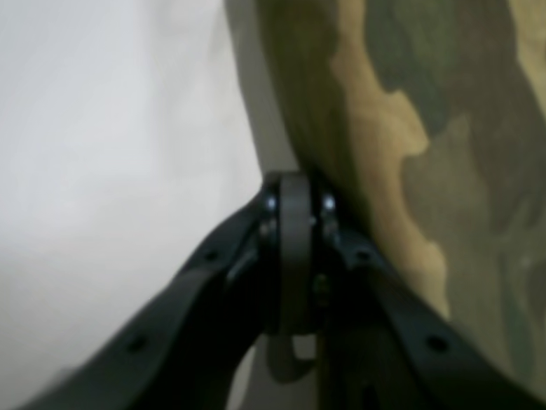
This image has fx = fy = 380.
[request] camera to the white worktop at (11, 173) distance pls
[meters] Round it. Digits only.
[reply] 0.12
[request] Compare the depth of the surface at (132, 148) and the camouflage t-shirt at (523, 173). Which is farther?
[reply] camouflage t-shirt at (523, 173)
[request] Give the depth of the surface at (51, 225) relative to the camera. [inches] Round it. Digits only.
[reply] 5
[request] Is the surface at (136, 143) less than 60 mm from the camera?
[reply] No.
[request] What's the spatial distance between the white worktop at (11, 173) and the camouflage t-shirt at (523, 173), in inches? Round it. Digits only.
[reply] 7
